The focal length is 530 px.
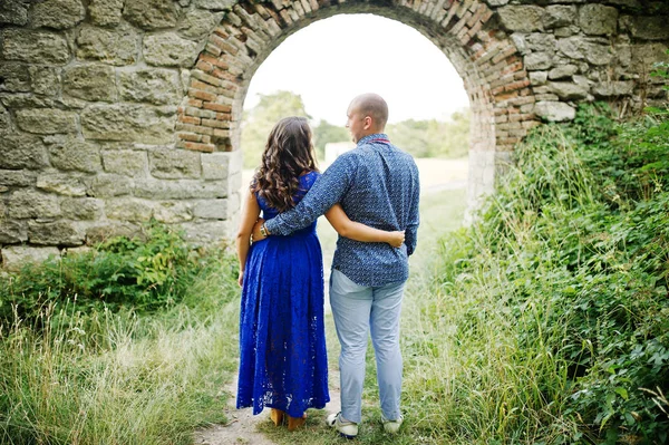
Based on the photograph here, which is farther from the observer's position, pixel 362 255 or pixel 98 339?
pixel 98 339

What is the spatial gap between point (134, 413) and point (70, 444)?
12.8 inches

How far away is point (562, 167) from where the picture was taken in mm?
4988

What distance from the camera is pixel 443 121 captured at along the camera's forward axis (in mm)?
18625

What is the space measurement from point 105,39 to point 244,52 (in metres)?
1.30

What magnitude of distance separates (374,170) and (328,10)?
322cm

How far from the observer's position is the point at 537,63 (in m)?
5.54

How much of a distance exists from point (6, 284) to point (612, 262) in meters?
4.75

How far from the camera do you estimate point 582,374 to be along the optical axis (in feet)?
9.61

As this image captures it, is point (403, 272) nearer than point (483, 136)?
Yes

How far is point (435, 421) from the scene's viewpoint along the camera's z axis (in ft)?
10.0

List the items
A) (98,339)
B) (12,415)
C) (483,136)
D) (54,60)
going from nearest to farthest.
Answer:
1. (12,415)
2. (98,339)
3. (54,60)
4. (483,136)

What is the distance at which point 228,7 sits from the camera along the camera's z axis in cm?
503

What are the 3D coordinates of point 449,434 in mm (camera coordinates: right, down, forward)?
(664, 1218, 3029)

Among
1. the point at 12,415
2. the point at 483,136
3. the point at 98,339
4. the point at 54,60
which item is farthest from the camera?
the point at 483,136

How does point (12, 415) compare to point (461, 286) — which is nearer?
point (12, 415)

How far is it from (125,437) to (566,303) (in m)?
2.59

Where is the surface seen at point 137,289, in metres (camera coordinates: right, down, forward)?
(-1.78, 0.61, 4.78)

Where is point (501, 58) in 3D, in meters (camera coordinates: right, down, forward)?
(1.76, -1.73, 5.55)

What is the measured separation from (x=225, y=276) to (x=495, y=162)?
3.13m

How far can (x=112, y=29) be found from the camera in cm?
497

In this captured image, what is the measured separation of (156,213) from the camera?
5.21 m

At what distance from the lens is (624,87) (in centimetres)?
571
